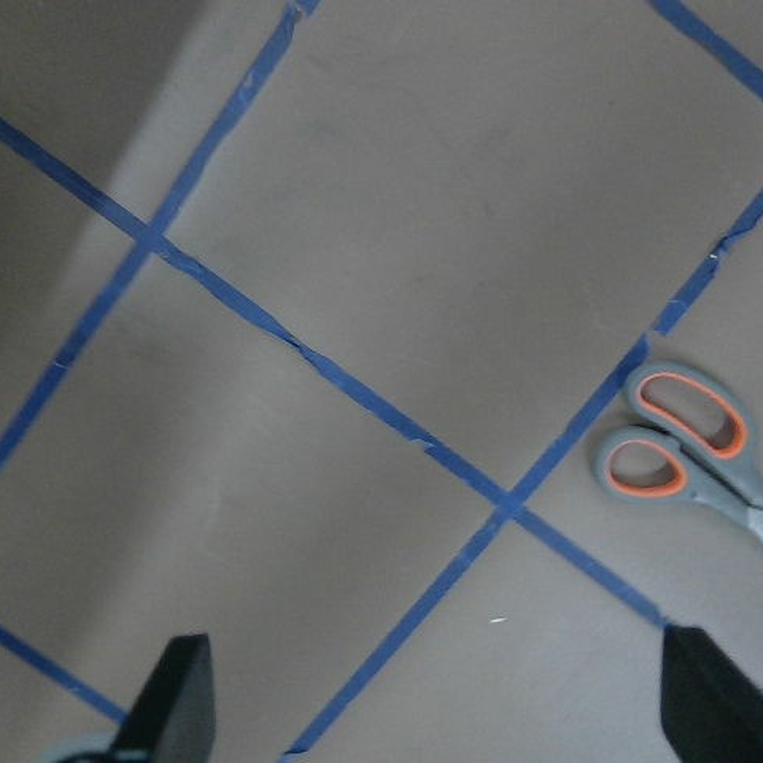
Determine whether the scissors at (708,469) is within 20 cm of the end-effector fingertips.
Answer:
Nope
